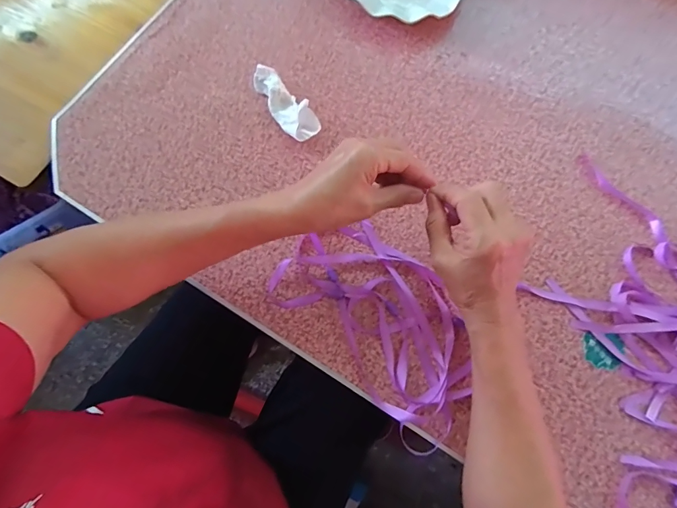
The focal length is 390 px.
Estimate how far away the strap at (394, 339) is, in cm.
40.8
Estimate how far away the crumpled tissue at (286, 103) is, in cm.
46.9
